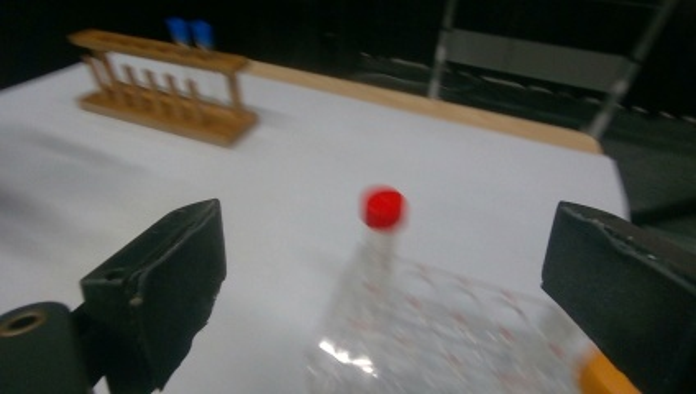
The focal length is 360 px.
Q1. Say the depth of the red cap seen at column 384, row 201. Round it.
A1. 17 cm.

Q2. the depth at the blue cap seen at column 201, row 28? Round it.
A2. 38 cm.

